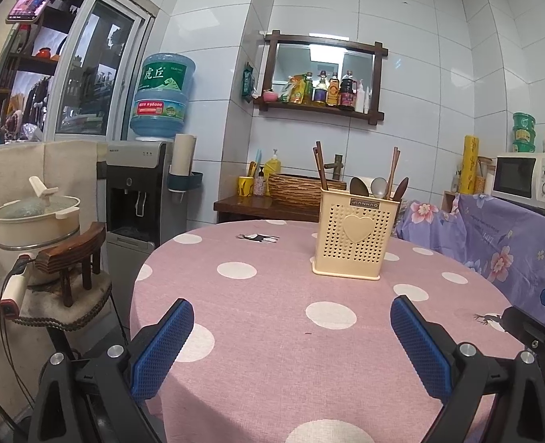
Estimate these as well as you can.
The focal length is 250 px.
What's the depth of the spot at x=449, y=138 in this frame?
Answer:
122.2 cm
Find any worktop. Give the pixel, then the depth in cm.
Answer:
x=275, y=361, 22.1 cm
Estimate depth: the spot at x=477, y=153.
Answer:
101.2 cm
